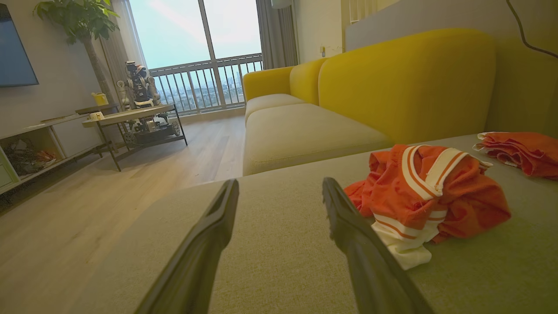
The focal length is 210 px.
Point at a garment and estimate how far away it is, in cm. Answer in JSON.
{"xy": [433, 199], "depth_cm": 23.0}
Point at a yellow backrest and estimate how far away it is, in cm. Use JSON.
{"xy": [409, 84], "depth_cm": 70.2}
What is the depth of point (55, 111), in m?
2.168
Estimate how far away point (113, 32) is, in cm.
308.1
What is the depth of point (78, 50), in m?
2.616
